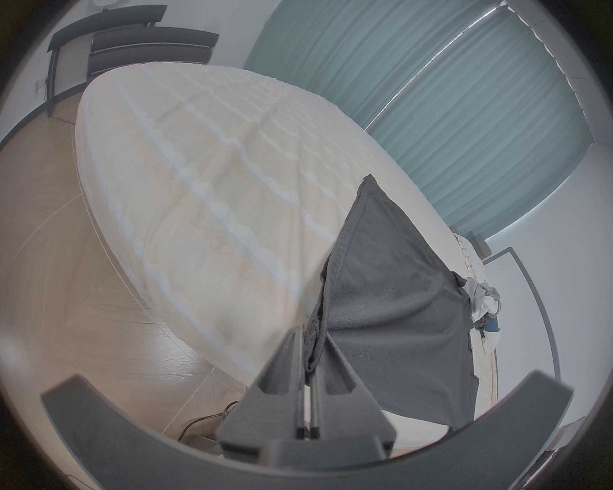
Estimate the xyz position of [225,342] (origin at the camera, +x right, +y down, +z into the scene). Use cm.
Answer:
(-5.8, 7.0, 10.3)

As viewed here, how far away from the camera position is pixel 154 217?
0.10m

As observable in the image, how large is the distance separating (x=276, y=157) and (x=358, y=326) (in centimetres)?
23.1

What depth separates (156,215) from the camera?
0.338 ft

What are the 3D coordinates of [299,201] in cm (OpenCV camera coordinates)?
(-0.7, -5.3, 19.5)

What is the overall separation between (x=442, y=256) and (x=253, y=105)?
29.60 inches

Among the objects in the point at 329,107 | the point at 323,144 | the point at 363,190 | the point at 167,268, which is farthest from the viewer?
the point at 329,107

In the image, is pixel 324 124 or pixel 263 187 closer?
pixel 263 187

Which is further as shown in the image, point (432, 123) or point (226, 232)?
point (432, 123)

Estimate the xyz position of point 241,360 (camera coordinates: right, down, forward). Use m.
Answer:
(-0.047, 0.085, 0.103)

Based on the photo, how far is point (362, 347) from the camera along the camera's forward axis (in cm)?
13.0

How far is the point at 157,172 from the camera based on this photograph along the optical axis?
0.11 metres

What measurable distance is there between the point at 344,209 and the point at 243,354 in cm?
22.0

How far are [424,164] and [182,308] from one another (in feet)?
5.96

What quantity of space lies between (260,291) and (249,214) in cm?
7.1

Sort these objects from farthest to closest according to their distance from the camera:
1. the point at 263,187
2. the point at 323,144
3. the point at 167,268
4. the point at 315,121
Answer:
the point at 315,121 → the point at 323,144 → the point at 263,187 → the point at 167,268

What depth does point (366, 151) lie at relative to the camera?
1.970 feet

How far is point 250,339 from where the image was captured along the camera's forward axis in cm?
10.6

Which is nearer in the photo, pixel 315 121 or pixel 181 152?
pixel 181 152

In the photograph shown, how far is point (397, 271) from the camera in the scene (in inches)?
8.84

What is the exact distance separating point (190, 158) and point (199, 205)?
0.06 metres

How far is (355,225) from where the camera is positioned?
22.6 centimetres

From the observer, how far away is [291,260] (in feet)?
0.48
